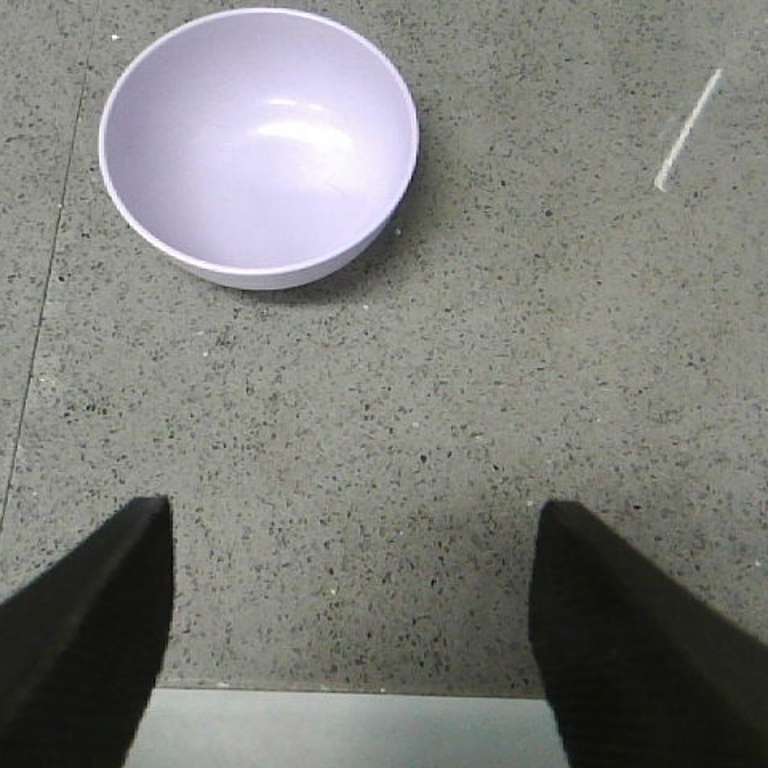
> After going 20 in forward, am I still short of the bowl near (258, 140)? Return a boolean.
false
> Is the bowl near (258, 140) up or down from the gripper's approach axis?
up
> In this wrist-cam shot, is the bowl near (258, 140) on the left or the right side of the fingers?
left
